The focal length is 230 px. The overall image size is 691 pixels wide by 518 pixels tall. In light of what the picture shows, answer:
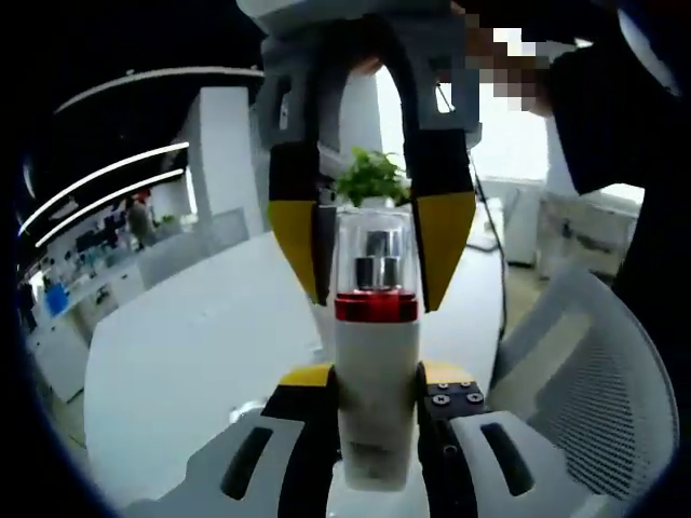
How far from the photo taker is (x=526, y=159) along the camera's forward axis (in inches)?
60.71

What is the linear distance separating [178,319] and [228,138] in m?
2.526

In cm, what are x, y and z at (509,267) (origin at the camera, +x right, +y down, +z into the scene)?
(132.2, 0.7, 186.9)

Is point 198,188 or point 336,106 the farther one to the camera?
point 198,188

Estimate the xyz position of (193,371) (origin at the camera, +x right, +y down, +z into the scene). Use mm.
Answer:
(-308, 186, 285)

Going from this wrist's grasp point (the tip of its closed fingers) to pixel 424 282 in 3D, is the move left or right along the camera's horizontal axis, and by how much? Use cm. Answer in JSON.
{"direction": "right", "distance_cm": 2.3}

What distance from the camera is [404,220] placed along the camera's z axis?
98 mm

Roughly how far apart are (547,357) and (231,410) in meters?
0.420

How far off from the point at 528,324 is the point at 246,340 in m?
0.459

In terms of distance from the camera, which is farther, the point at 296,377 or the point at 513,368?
the point at 513,368

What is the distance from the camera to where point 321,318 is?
0.571 feet

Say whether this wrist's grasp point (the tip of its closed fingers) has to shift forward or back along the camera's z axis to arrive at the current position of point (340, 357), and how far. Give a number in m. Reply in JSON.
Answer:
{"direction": "back", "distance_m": 0.028}

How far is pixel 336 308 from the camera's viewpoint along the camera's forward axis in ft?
0.326

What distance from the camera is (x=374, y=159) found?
98.2 cm

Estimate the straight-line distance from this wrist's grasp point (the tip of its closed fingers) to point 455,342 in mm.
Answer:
248

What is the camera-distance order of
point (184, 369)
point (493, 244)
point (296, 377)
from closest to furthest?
point (296, 377)
point (184, 369)
point (493, 244)

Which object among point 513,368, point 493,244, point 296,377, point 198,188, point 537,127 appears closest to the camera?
point 296,377

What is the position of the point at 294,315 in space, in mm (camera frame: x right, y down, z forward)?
(-149, 99, 436)

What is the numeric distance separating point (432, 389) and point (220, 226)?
78.85 inches

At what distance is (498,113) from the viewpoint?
1.503m

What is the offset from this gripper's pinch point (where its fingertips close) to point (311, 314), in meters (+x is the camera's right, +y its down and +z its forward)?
(-0.109, 0.044, 0.311)

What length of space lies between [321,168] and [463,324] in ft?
1.167

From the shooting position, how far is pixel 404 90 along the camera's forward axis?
0.063 m

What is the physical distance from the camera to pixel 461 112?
0.060 metres

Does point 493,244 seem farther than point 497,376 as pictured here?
Yes

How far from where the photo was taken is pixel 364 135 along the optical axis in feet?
7.343
